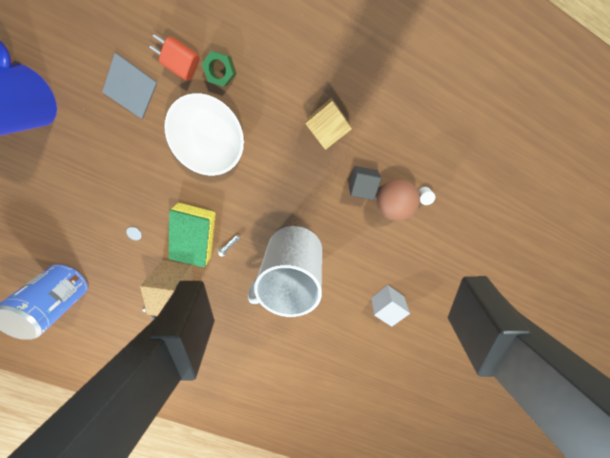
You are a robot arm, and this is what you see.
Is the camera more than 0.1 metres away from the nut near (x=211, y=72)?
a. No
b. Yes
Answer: b.
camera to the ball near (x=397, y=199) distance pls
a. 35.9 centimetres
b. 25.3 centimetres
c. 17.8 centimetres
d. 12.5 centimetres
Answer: a.
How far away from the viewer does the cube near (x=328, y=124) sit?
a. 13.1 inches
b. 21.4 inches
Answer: a.
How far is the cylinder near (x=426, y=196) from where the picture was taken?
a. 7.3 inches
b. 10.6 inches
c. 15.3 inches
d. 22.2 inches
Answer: c.
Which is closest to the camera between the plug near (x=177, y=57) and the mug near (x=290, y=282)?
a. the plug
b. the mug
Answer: a.
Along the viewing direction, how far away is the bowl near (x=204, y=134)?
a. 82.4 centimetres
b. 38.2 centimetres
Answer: b.
